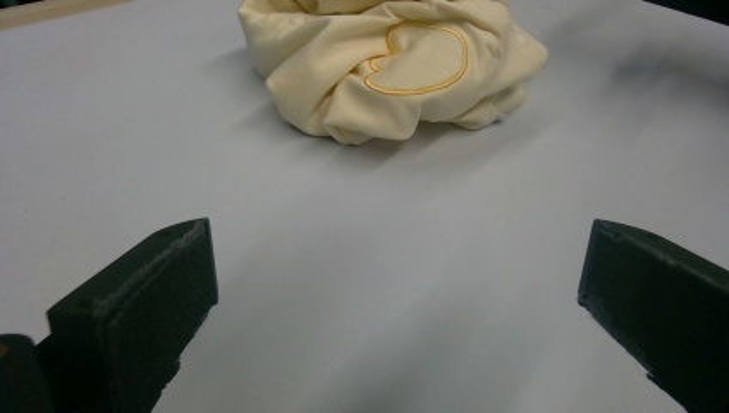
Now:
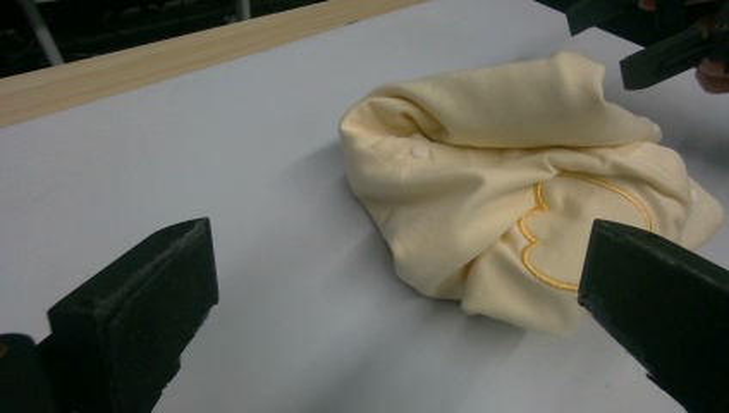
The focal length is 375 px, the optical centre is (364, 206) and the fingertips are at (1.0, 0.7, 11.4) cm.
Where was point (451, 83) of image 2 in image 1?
out of view
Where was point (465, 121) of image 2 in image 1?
out of view
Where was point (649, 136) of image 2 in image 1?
out of view
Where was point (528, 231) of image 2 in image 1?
[375, 65]
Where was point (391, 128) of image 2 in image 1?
[278, 8]
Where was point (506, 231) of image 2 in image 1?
[356, 66]
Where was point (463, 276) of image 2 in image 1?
[326, 102]
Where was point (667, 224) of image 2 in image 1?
[481, 49]
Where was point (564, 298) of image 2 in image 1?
[392, 101]
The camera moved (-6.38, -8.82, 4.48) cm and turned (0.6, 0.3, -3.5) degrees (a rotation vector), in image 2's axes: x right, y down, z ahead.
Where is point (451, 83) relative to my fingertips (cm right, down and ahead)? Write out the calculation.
Match in image 1: out of view, so can't triangulate
Estimated depth ≈ 17.5 cm
Right of the camera = (x - centre x) · depth / focal length = (451 - 364) · 17.5 / 375 = 4.1 cm
Down from the camera = (y - centre y) · depth / focal length = (83 - 206) · 17.5 / 375 = -5.7 cm
From the fingertips = (right, down, depth) - fingertips = (4.1, -5.7, 17.5) - (1.0, 0.7, 11.4) = (3.1, -6.4, 6.1) cm
Between the fingers? no
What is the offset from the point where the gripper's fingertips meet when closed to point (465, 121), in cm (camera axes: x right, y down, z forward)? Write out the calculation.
Match in image 1: out of view, so can't triangulate
Estimated depth ≈ 17.5 cm
Right of the camera = (x - centre x) · depth / focal length = (465 - 364) · 17.5 / 375 = 4.7 cm
Down from the camera = (y - centre y) · depth / focal length = (121 - 206) · 17.5 / 375 = -4.0 cm
From the fingertips = (right, down, depth) - fingertips = (4.7, -4.0, 17.5) - (1.0, 0.7, 11.4) = (3.7, -4.7, 6.1) cm
Between the fingers? no
